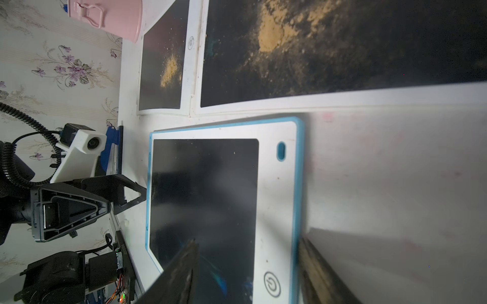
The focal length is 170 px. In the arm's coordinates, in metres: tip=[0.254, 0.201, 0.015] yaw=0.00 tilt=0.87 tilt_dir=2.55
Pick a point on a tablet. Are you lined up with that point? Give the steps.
Tablet: at (225, 178)
Spot straight below the gripper: (258, 240)
Offset right in the image: about -0.033 m
Offset up in the image: about 0.030 m
Image right, in the arm's axes = (cos(yaw), sin(yaw)) = (cos(0.00), sin(0.00)) = (1.000, 0.000)
Image up, in the arm's axes = (-sin(yaw), cos(yaw)) = (0.000, 1.000)
Move = offset right * image right + offset up * image up = -0.033 * (1.000, 0.000) + 0.030 * (0.000, 1.000) = (-0.033, 0.030) m
Goal = tip + move = (0.254, 0.201) + (-0.033, 0.030) = (0.221, 0.231) m
Length of the move = sqrt((-0.033)^2 + 0.030^2) = 0.045 m
Lined up (within 0.02 m)? 0.045 >= 0.02, so no
